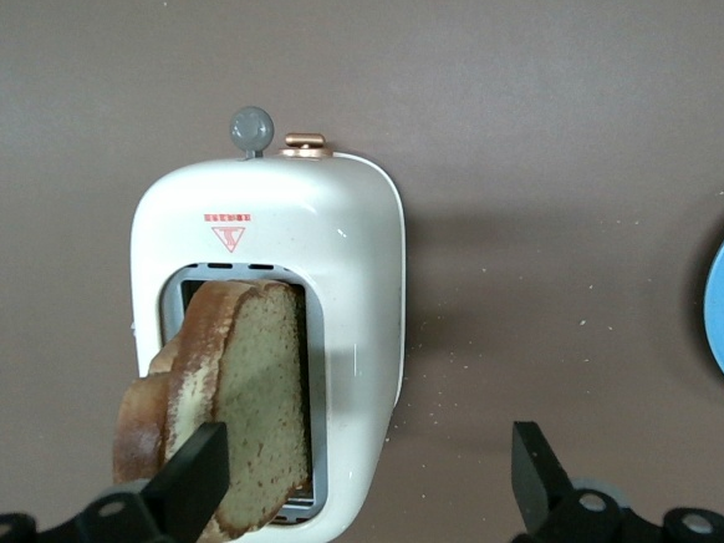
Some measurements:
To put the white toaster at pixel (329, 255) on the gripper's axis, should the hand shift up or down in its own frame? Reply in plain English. You'd move up.
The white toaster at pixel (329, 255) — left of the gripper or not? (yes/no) yes
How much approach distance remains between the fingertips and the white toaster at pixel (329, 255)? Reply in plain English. Roughly 76 mm.
